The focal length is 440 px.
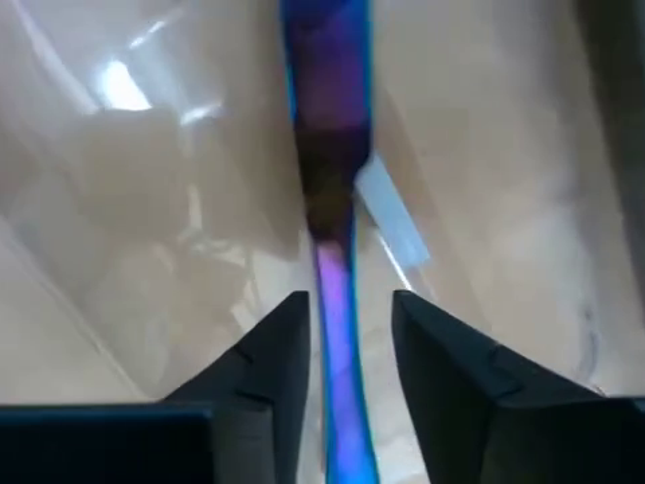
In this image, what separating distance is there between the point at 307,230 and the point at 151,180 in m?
0.04

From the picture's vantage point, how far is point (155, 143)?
0.11 meters

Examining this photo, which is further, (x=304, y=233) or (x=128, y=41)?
(x=304, y=233)

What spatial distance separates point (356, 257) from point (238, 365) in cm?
6.6

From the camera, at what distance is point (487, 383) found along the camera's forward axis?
6.3 centimetres

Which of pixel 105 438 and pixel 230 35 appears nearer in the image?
pixel 105 438

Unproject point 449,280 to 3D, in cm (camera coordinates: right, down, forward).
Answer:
(3.9, 1.2, 13.7)

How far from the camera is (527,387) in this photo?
62 millimetres

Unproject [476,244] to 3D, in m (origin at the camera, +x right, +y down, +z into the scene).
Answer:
(0.046, 0.001, 0.133)

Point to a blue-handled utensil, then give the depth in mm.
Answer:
(327, 81), 104 mm

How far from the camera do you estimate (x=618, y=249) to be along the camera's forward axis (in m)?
0.14

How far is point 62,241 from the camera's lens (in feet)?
0.39

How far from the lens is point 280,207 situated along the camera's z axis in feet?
0.40

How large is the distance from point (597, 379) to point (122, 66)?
18.4cm

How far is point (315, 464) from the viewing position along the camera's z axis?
0.520 feet

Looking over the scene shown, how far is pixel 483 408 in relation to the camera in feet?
0.20

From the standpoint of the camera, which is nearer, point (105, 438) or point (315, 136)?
point (105, 438)

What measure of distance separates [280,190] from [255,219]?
1.1 centimetres
